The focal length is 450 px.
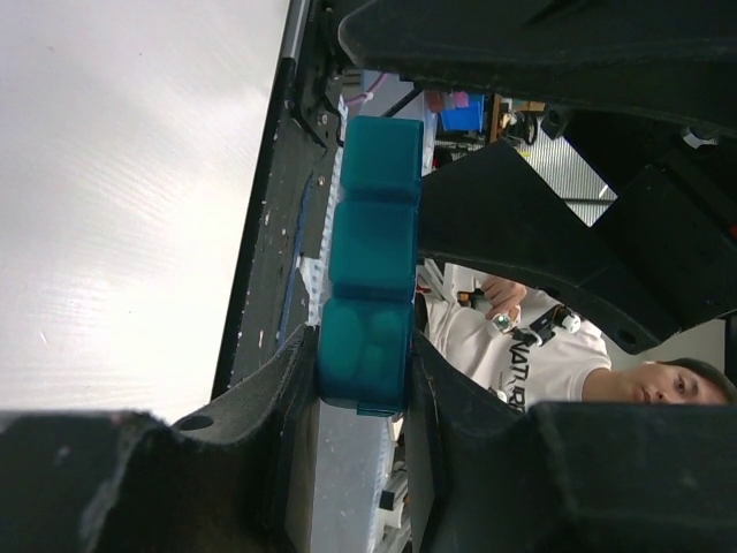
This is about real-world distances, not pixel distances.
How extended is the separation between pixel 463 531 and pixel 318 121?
386 mm

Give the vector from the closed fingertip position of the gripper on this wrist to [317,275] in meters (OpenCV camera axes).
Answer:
(-0.047, -0.021, 0.288)

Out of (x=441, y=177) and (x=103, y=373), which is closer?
(x=441, y=177)

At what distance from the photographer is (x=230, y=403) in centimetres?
8.3

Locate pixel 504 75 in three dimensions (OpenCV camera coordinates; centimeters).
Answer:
(2.8, -4.2, 9.2)

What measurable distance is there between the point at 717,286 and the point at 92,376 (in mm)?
252

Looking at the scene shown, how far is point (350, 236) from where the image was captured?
4.76 inches

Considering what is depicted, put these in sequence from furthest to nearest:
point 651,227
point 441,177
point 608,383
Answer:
point 608,383 > point 441,177 > point 651,227

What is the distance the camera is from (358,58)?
0.096m

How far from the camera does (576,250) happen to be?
0.167 meters

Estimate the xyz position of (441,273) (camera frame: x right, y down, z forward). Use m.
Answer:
(0.163, -0.012, 1.027)

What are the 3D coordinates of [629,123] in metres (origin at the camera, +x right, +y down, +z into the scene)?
(0.090, -0.054, 0.155)

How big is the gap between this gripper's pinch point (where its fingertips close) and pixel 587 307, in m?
0.088

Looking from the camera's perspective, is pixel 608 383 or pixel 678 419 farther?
pixel 608 383

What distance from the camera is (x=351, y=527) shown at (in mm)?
624

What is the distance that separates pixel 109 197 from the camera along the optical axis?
0.211 meters

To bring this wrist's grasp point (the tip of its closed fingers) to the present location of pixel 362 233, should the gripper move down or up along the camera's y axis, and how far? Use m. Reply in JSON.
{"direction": "up", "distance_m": 0.030}

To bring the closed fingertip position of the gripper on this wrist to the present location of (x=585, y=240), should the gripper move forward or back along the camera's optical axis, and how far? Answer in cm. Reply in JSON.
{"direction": "forward", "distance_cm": 2.0}

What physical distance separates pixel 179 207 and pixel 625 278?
22.5 cm

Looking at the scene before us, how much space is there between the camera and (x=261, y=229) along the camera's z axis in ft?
1.123

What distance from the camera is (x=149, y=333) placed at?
9.51 inches

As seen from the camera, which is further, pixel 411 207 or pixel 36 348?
pixel 36 348

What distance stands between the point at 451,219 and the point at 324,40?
0.954 ft

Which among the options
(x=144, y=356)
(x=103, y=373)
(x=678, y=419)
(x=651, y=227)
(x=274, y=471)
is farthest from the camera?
(x=144, y=356)

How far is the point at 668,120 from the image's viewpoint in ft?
0.307

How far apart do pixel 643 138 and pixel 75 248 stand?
0.229 meters

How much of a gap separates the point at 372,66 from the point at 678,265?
121mm
